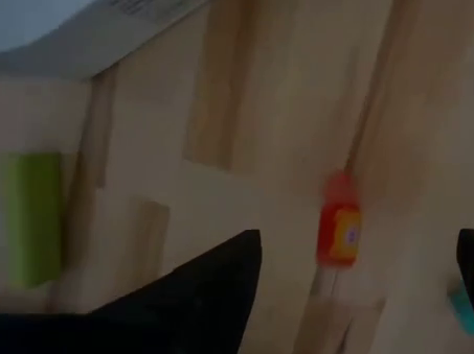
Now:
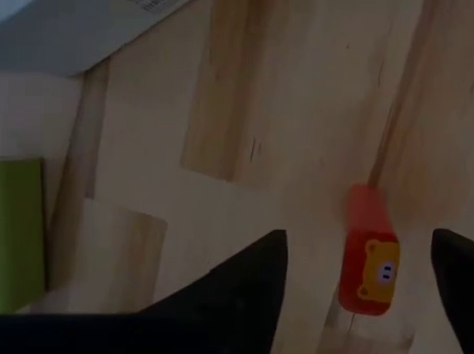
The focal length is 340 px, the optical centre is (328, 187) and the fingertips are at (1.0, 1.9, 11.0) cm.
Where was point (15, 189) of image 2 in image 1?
[35, 180]
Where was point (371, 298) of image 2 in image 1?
[341, 256]
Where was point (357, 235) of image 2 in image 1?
[329, 208]
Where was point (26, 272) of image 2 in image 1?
[46, 253]
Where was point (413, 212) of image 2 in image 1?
[383, 192]
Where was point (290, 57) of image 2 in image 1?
[276, 59]
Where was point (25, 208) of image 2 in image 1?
[44, 197]
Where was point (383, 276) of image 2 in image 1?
[349, 240]
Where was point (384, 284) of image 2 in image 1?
[350, 245]
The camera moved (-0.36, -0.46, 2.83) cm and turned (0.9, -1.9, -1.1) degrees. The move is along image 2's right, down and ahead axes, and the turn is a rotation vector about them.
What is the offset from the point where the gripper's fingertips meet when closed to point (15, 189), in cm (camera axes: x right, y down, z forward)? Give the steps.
Same point in image 1: (35, 180)
Lens distortion: small
With the camera's turn undone = (35, 180) rotated by (-0.9, 1.9, 1.1) degrees = (54, 180)
Parallax in x = 54 - 15 = 39 px
Pixels from centre = 54 - 328 = -274 px
Depth = (focal length * move right - pixels from centre * move ahead) / parallax = (340 * (-0.36) - (-274) * 2.83) / 39 = (-122.4 - (-775.42)) / 39 = 653.02 / 39 = 16.7 cm
Right of the camera: about -15.6 cm
Down from the camera: about 0.1 cm
Offset = (right, down, depth) - fingertips = (-15.6, 0.1, 16.7) - (1.0, 1.9, 11.0) = (-16.6, -1.8, 5.7) cm
Would the fingertips close on that exact spot? no
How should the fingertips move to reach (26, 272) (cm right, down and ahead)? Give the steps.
Same point in image 1: (46, 253)
Lens distortion: small
With the camera's turn undone = (46, 253) rotated by (-0.9, 1.9, 1.1) degrees = (63, 252)
Parallax in x = 63 - 26 = 37 px
Pixels from centre = 63 - 328 = -265 px
Depth = (focal length * move right - pixels from centre * move ahead) / parallax = (340 * (-0.36) - (-265) * 2.83) / 37 = (-122.4 - (-749.95)) / 37 = 627.55 / 37 = 17.0 cm
Right of the camera: about -15.3 cm
Down from the camera: about 4.3 cm
Offset = (right, down, depth) - fingertips = (-15.3, 4.3, 17.0) - (1.0, 1.9, 11.0) = (-16.3, 2.4, 6.0) cm
Would the fingertips close on that exact spot? no
